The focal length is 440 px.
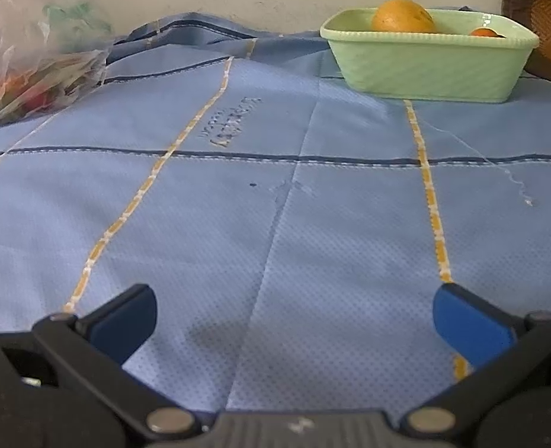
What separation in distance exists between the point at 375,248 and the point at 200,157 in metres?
0.13

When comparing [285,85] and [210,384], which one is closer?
[210,384]

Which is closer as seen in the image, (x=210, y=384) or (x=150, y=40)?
(x=210, y=384)

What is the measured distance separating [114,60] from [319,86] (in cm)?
26.0

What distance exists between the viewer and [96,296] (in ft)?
0.60

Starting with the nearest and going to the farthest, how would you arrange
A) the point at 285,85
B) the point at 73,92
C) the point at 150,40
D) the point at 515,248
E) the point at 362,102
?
the point at 515,248 → the point at 362,102 → the point at 285,85 → the point at 73,92 → the point at 150,40

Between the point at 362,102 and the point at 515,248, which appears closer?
the point at 515,248

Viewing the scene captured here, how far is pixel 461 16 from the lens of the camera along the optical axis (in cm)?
39.8

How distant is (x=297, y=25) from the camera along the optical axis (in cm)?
47.0

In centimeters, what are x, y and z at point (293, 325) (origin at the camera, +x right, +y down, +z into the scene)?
(0.7, 3.8, 16.3)

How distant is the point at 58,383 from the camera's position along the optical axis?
8.3 centimetres

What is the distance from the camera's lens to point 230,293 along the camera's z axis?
0.591 feet

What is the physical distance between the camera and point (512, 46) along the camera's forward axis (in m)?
0.26

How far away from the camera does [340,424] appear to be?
0.202 ft

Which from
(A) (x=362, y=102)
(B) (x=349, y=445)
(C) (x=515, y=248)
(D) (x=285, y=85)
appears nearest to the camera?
(B) (x=349, y=445)

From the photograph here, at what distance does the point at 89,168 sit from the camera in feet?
0.91

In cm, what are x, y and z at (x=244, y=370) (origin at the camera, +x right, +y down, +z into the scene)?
(-1.1, 5.2, 15.0)

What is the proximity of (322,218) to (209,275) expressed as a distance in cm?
6.2

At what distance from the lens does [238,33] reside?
1.522 feet

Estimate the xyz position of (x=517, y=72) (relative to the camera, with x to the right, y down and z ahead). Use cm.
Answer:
(18.4, -11.3, 28.6)

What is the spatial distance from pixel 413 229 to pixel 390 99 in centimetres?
15.6

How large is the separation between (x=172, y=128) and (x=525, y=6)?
413mm

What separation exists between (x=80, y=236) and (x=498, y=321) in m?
0.20
